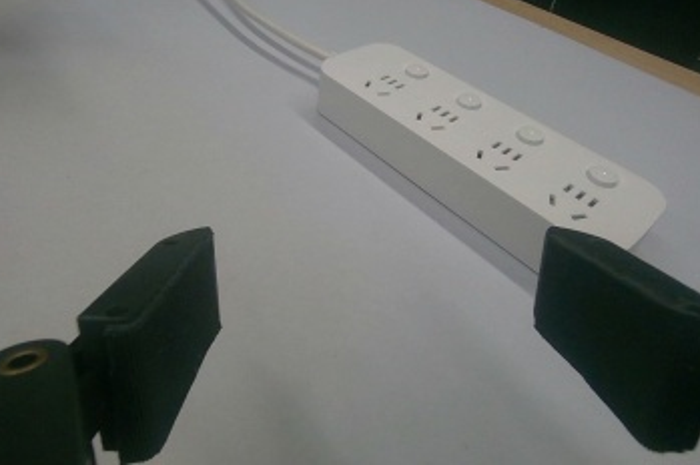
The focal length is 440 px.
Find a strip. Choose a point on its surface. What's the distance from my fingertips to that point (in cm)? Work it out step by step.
Where the fingertips would meet: pixel (362, 249), depth ≈ 11.2 cm
Strip: pixel (490, 155), depth ≈ 22.2 cm
Forward = object depth − fingertip depth = 22.2 − 11.2 = 11.0 cm
Right of the fingertips ≈ 7.4 cm
Down from the fingertips ≈ -4.2 cm
Straight-line distance = √(forward² + right² + down²) = √(11.0² + 7.4² + (-4.2)²) = 13.9 cm
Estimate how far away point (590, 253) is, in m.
0.083
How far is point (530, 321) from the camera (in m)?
0.194
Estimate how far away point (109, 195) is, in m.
0.227
